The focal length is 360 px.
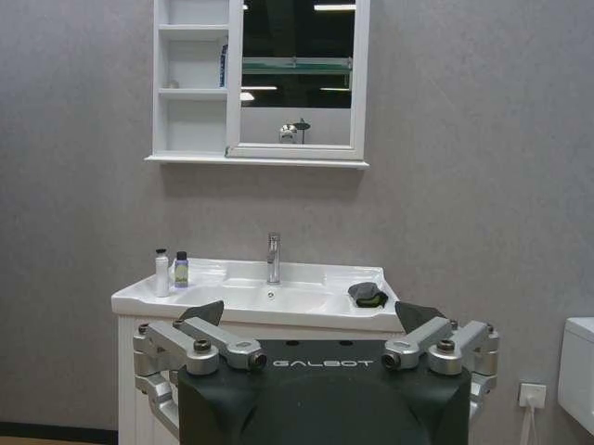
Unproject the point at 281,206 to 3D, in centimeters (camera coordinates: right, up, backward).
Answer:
(-4.3, 7.4, -139.0)

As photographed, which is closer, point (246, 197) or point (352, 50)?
point (352, 50)

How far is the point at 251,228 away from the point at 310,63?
63.4 cm

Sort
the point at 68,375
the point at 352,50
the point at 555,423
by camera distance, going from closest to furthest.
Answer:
1. the point at 352,50
2. the point at 555,423
3. the point at 68,375

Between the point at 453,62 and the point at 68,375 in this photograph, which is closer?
the point at 453,62

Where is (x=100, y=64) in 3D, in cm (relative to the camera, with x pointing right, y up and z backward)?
(-75.2, 63.2, -140.7)

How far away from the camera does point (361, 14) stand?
3.960 feet

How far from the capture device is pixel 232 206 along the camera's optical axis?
4.613 feet

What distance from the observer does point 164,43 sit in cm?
132.7

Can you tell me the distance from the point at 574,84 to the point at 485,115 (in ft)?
1.026

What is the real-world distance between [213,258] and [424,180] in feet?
2.818

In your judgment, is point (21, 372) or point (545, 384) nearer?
point (545, 384)

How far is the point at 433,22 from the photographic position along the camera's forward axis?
1.286 metres

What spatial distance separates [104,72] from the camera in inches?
55.47

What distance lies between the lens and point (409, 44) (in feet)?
4.267

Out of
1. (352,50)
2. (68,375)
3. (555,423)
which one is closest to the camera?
(352,50)

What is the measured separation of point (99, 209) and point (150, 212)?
215mm

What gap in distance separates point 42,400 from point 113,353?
0.460 metres

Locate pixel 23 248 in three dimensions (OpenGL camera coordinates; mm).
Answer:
(-1119, -97, -1495)

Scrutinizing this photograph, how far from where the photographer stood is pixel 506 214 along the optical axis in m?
1.324

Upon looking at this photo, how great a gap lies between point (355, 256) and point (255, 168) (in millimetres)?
506

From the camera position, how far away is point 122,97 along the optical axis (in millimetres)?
1410

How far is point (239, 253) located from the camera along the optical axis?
142.0 centimetres
